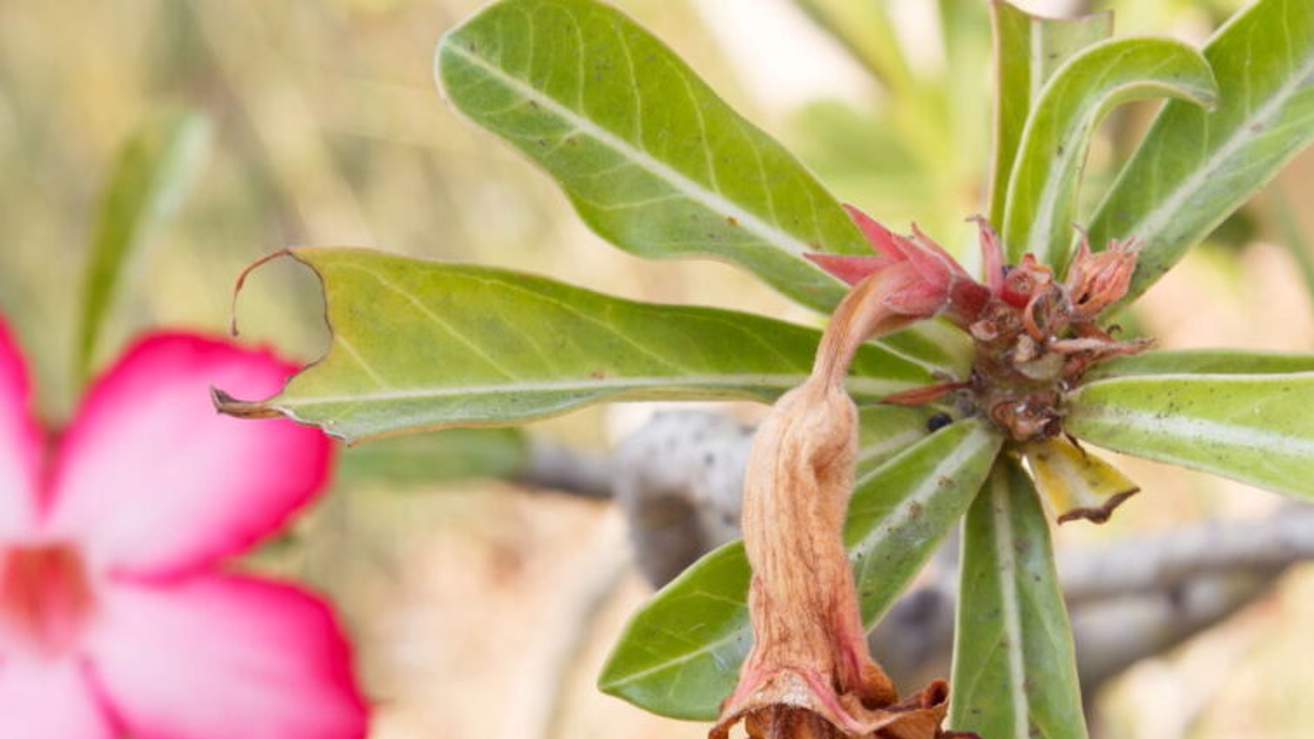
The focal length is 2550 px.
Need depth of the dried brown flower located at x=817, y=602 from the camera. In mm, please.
173 millimetres
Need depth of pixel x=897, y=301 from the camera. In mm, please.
183 millimetres
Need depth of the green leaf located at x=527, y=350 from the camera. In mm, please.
195 millimetres
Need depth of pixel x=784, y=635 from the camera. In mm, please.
173 millimetres
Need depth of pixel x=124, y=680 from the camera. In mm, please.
273 millimetres
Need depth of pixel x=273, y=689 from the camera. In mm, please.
270 millimetres
